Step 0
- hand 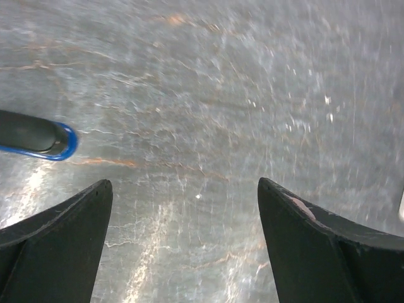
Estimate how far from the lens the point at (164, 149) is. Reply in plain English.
Along the camera's viewing axis, the point at (164, 149) is 297 millimeters out.
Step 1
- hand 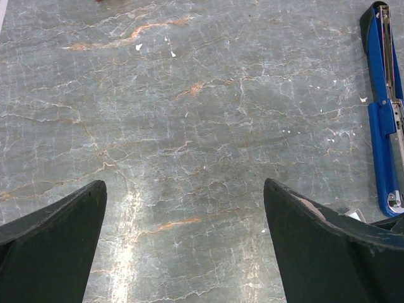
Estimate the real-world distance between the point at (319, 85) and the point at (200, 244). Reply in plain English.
A straight line from the point at (319, 85) to the point at (200, 244) would be 264 millimeters long.
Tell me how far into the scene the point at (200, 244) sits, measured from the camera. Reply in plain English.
The camera depth at the point at (200, 244) is 329 millimeters.
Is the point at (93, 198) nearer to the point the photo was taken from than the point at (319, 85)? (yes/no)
yes
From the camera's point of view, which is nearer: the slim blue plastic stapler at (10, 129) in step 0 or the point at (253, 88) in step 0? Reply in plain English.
Checking the slim blue plastic stapler at (10, 129) in step 0 against the point at (253, 88) in step 0, the one with less depth is the slim blue plastic stapler at (10, 129) in step 0.
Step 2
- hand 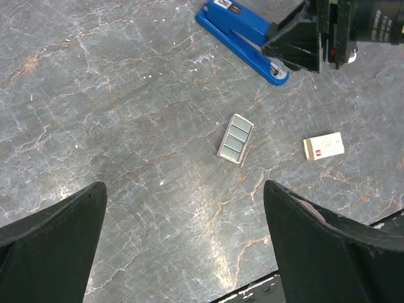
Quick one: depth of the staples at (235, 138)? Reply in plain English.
The camera depth at the staples at (235, 138) is 363 millimeters.
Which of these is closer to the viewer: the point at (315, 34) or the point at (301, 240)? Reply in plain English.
Depth-wise, of the point at (315, 34) and the point at (301, 240), the nearer is the point at (301, 240).
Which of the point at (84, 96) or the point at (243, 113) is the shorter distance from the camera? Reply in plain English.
Between the point at (84, 96) and the point at (243, 113), the lens is nearest to the point at (84, 96).
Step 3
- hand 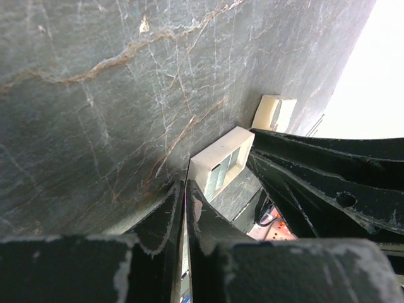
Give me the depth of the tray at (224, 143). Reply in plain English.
The tray at (224, 143) appears at a camera distance of 165 millimeters.
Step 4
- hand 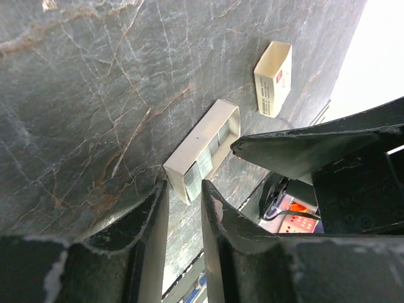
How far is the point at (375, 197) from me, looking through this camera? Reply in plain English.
In camera coordinates, the point at (375, 197) has a depth of 162 millimeters.
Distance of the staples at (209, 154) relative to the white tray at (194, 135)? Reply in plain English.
The staples at (209, 154) lie at a distance from the white tray at (194, 135) of about 15 millimeters.
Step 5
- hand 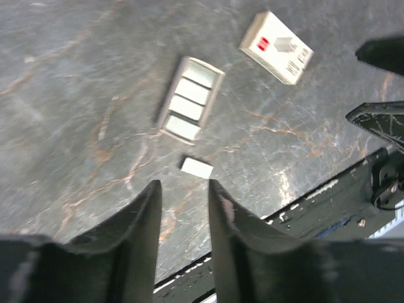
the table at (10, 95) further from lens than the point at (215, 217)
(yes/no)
yes
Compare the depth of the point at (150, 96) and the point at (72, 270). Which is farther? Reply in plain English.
Checking the point at (150, 96) against the point at (72, 270), the farther from the camera turns out to be the point at (150, 96).
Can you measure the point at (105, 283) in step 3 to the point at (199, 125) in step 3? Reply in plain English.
The distance separating the point at (105, 283) in step 3 and the point at (199, 125) in step 3 is roughly 113 millimeters.
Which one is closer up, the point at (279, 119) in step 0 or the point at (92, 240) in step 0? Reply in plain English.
Between the point at (92, 240) in step 0 and the point at (279, 119) in step 0, the nearer to the camera turns out to be the point at (92, 240) in step 0.
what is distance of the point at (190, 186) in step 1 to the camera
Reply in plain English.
The point at (190, 186) in step 1 is at a depth of 339 millimeters.
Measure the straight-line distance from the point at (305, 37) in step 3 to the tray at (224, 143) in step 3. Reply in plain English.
The real-world distance between the point at (305, 37) in step 3 and the tray at (224, 143) in step 3 is approximately 133 millimeters.
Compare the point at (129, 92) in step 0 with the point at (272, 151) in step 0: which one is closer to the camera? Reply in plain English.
The point at (129, 92) in step 0 and the point at (272, 151) in step 0 differ in depth, and the closer of them is the point at (129, 92) in step 0.
